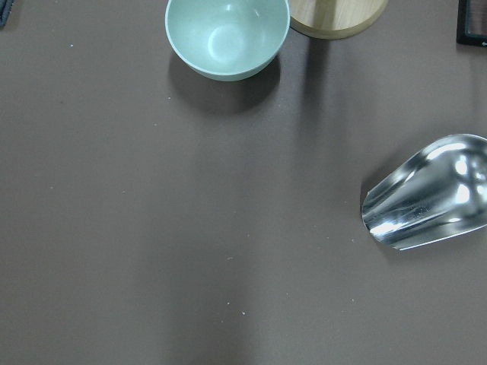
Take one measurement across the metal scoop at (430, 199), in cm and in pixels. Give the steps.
Physical size ≈ 9.2 cm
Edges: (417, 152), (441, 239)
Apparent size = sqrt((441 - 417)^2 + (239 - 152)^2) = 90 px
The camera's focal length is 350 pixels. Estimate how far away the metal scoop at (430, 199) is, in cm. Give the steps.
Distance = focal length * physical size / apparent size = 350 * 9.2 / 90 = 35.8 cm
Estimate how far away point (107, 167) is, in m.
0.409
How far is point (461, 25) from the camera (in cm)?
41.4
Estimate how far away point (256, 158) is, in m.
0.404
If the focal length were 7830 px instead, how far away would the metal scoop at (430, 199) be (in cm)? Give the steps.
Distance = focal length * physical size / apparent size = 7830 * 9.2 / 90 = 800.4 cm
